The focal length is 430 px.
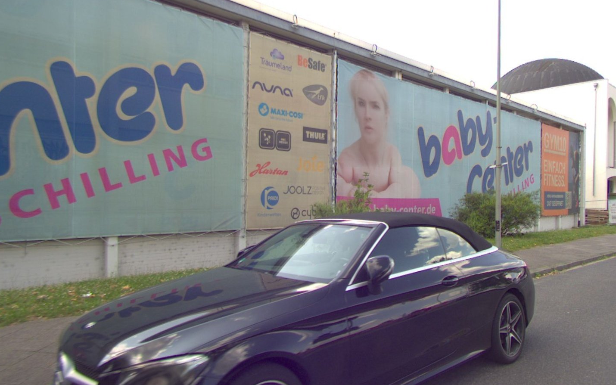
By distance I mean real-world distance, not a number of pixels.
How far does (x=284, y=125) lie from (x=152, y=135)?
439 cm

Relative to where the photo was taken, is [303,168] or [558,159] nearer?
[303,168]

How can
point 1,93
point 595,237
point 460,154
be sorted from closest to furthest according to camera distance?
1. point 1,93
2. point 595,237
3. point 460,154

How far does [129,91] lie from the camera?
431 inches

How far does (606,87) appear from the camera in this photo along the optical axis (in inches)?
1431

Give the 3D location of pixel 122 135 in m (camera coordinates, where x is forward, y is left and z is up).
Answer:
(10.81, 4.64, 1.38)

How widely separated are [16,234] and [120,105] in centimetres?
367

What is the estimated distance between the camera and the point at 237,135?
1294cm

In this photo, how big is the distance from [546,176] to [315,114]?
66.1 ft

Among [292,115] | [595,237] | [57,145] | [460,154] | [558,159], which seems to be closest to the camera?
[57,145]

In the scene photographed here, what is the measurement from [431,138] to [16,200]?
52.1 ft

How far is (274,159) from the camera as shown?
1389 centimetres

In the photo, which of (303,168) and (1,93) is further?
(303,168)

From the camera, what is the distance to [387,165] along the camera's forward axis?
17562 millimetres

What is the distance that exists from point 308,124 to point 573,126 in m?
26.1

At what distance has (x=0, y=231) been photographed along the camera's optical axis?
30.2 ft

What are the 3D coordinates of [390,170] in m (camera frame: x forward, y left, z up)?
(17.63, -3.41, 0.88)

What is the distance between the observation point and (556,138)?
29.2 m

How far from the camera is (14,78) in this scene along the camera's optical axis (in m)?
9.35

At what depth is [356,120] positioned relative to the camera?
16362 mm

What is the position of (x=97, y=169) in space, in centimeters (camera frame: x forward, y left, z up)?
(1043, 509, 54)

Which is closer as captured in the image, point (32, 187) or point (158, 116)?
point (32, 187)

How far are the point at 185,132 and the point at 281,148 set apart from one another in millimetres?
3315
